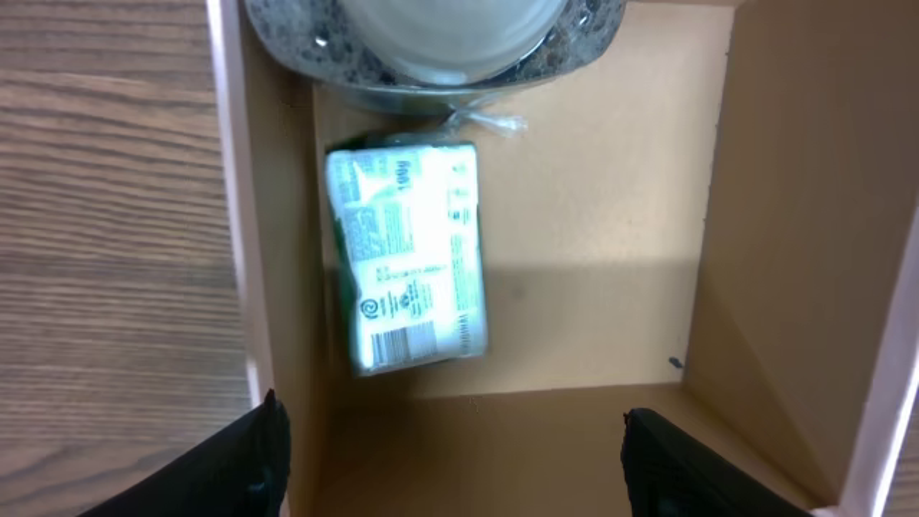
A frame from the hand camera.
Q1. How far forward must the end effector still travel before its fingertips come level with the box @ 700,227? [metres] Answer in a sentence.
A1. The fingertips would come level with the box @ 700,227 after a forward move of 0.139 m.

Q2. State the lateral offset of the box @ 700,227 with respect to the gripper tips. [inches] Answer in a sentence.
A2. Seen from the wrist camera, the box @ 700,227 is offset from the fingertips by 4.6 in right.

